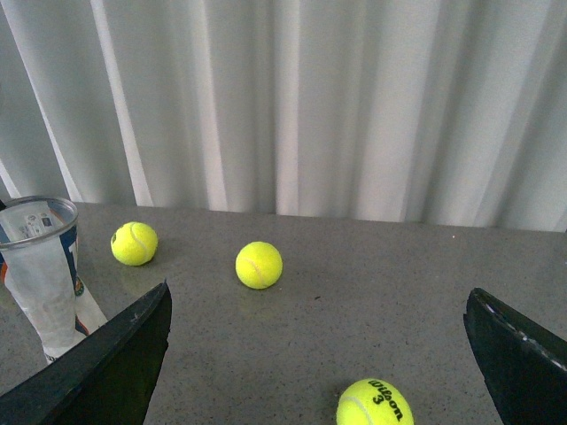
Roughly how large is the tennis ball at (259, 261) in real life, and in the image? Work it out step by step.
Actual size ≈ 6.7 cm
Endpoints: (259, 242), (259, 289)
Apparent size = 289 - 242 = 47 px
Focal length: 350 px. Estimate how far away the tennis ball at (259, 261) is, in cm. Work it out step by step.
Depth = focal length * actual size / apparent size = 350 * 6.7 / 47 = 49.9 cm
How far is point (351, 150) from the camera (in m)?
0.677
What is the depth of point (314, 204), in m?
0.718
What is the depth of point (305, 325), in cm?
46.5
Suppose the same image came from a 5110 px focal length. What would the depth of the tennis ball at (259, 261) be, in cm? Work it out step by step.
Depth = focal length * actual size / apparent size = 5110 * 6.7 / 47 = 728.4 cm
